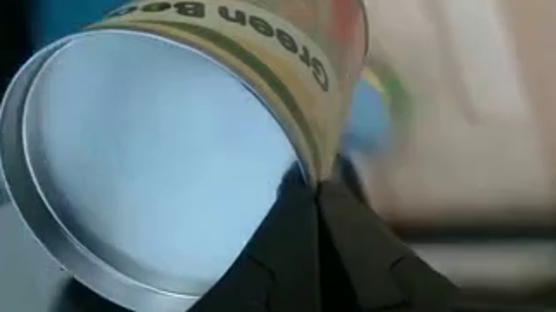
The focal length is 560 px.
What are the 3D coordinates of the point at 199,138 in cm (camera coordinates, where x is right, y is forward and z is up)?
(-1.7, 12.0, 0.4)

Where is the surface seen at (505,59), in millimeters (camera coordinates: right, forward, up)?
(147, 367, 63)

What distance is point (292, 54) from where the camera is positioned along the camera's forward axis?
112 mm

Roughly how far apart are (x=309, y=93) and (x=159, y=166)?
0.125ft

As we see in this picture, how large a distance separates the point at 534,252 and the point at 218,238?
1.067ft

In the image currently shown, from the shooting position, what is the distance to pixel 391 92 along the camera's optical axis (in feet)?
1.343

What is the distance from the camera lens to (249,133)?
116 millimetres

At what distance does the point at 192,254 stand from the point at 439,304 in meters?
0.074

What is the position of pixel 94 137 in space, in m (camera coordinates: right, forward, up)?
(-0.040, 0.121, 0.004)

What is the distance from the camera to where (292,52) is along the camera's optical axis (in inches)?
4.41

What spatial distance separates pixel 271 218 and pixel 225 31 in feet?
0.120

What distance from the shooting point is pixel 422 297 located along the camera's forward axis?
0.066 metres

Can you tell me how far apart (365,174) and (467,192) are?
0.277ft

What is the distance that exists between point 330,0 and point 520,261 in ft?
1.059

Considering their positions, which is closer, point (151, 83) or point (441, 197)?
point (151, 83)

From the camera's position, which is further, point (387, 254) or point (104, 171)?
point (104, 171)

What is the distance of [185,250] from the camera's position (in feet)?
0.422

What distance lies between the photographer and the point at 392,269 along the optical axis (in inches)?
2.85

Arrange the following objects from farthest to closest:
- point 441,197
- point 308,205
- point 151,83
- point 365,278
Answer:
point 441,197
point 151,83
point 308,205
point 365,278

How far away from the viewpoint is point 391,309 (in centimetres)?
6.4

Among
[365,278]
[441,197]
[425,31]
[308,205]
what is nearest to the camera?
[365,278]

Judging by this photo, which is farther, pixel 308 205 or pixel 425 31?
pixel 425 31

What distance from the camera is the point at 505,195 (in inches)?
15.76
